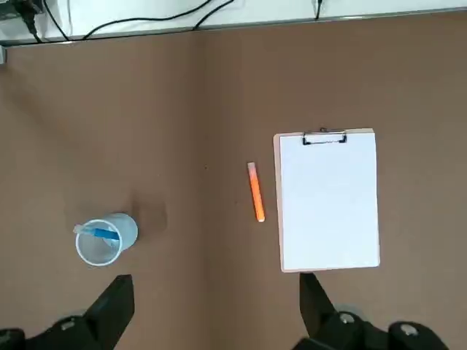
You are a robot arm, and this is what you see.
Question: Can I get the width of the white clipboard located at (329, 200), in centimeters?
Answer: Close to 22 centimeters.

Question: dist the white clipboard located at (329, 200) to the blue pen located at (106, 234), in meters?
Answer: Somewhere around 0.47 meters.

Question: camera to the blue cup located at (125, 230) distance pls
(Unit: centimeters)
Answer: 57 centimeters from the camera.

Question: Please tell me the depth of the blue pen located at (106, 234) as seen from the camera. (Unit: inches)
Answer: About 22 inches from the camera.

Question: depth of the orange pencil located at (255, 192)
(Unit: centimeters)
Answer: I'd say 62 centimeters.

